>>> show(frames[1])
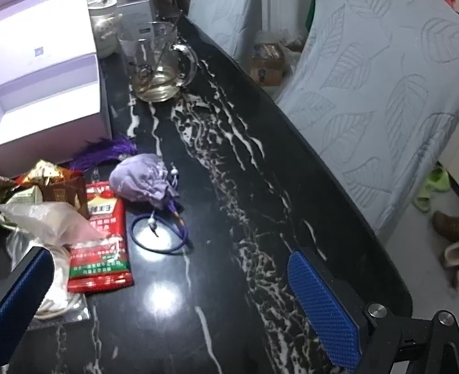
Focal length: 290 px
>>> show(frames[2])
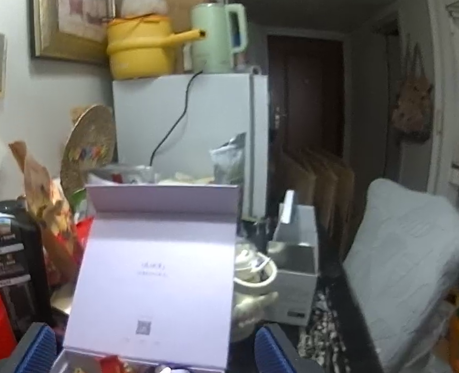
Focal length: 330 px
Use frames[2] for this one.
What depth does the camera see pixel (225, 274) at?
About 42.7 cm.
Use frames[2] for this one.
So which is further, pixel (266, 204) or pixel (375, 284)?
Pixel (266, 204).
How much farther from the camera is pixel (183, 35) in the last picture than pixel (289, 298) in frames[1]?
66.4 cm.
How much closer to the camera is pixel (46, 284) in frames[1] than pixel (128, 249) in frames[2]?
35.8 cm.
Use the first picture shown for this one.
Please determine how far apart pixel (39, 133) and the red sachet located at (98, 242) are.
About 16.5 cm.
